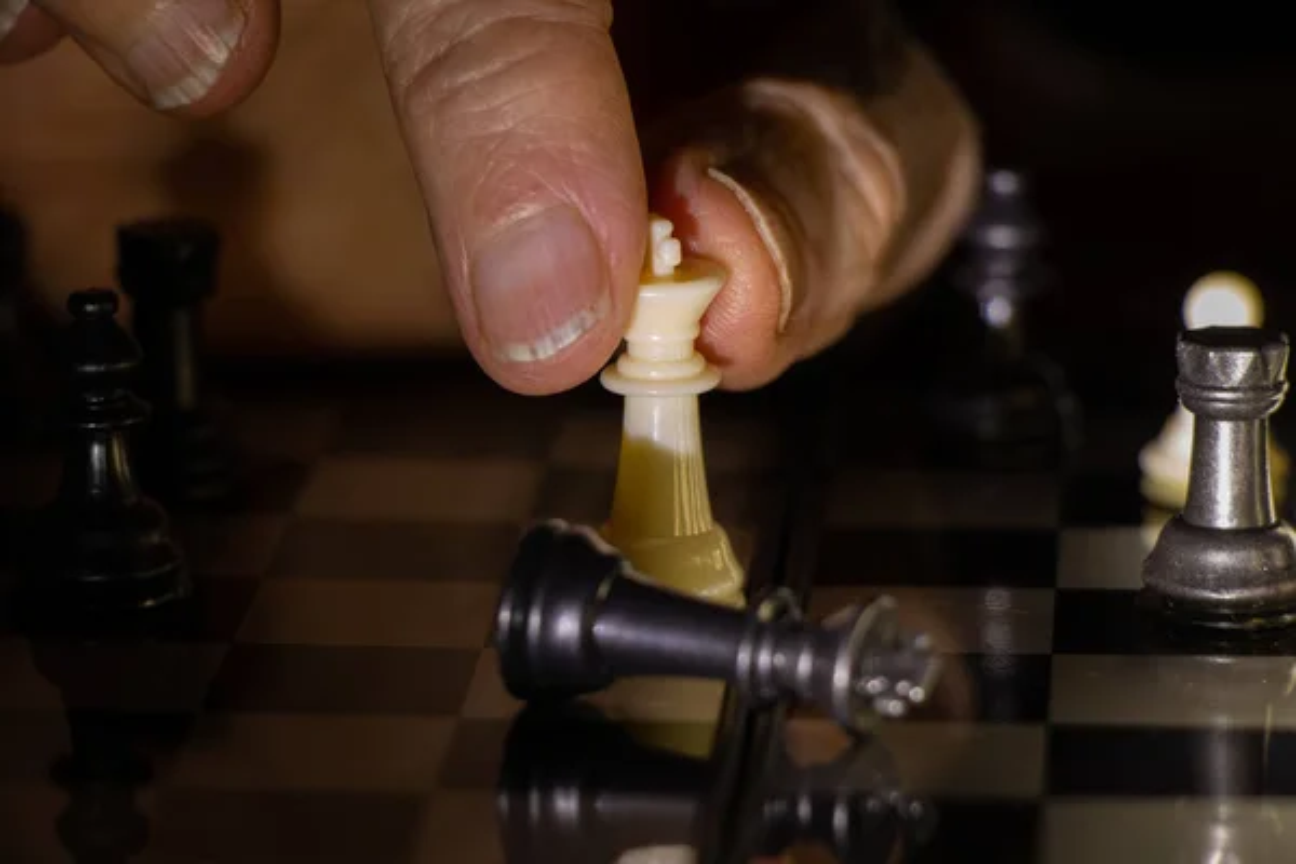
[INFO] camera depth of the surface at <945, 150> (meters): 0.370
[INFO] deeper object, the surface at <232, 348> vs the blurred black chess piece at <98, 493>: surface at <232, 348>
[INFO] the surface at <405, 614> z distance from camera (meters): 0.293
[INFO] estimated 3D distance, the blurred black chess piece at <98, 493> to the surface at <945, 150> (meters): 0.114
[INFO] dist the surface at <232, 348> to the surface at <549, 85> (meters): 0.107
